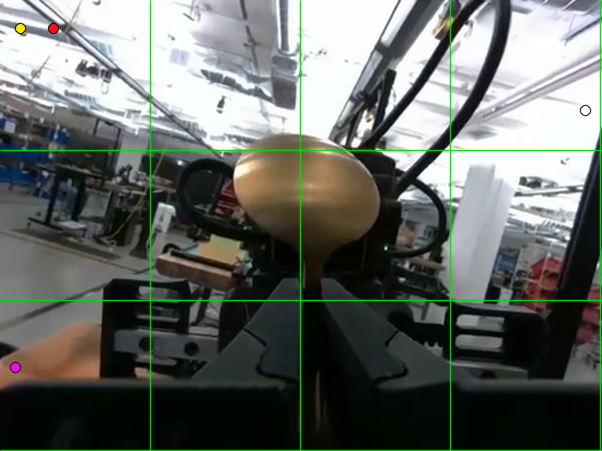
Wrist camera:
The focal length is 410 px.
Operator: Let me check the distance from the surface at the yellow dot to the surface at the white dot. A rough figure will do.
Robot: 6.8 metres
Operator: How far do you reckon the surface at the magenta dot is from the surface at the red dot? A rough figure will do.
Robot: 6.2 metres
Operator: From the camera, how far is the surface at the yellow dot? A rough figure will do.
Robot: 5.1 metres
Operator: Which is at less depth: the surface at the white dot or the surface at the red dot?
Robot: the surface at the white dot
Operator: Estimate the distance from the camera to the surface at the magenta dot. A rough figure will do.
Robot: 0.4 metres
